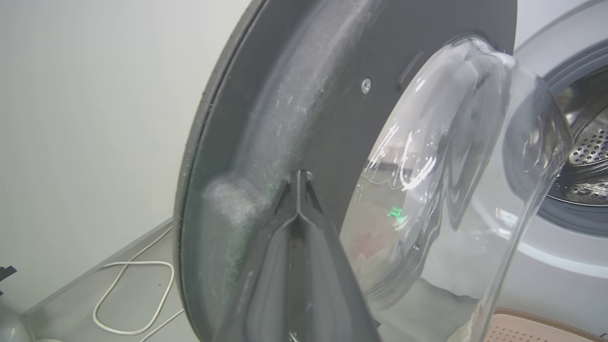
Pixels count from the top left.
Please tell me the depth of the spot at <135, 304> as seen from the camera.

0.661 meters.

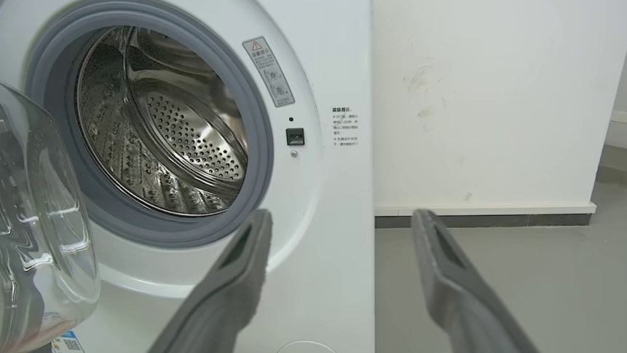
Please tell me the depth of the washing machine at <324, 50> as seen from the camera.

0.398 meters.

